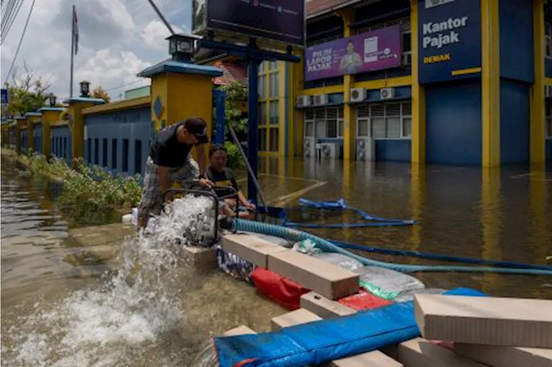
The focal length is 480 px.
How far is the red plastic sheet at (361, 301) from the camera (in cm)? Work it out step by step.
Endpoints: (337, 301), (391, 303)
True size ≈ 36.7 cm
Size in pixels = sqrt((391 - 337)^2 + (303 - 301)^2) = 54 px
Distance = focal length * true size / size in pixels = 480 * 36.7 / 54 = 326.2 cm
